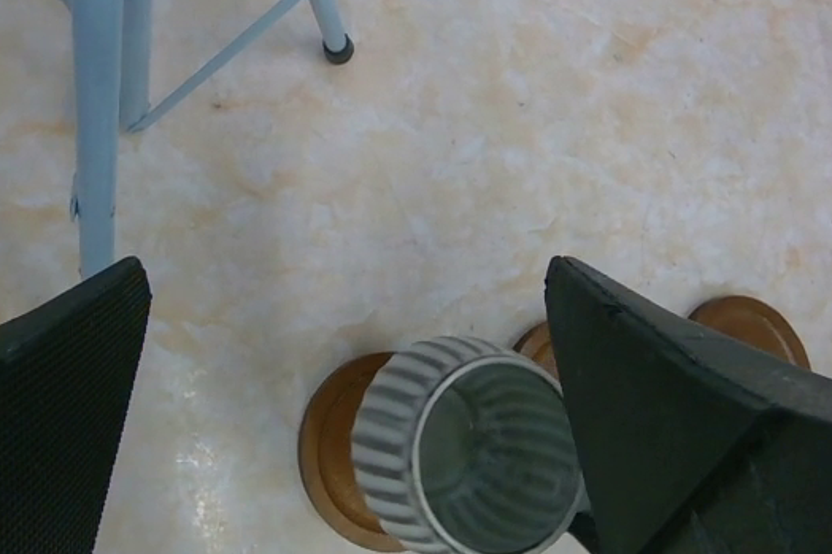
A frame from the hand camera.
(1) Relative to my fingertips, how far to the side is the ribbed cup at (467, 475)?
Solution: Right 2.4 in.
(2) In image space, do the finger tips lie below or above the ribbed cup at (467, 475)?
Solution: Above.
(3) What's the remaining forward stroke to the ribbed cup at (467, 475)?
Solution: Around 1.2 in.
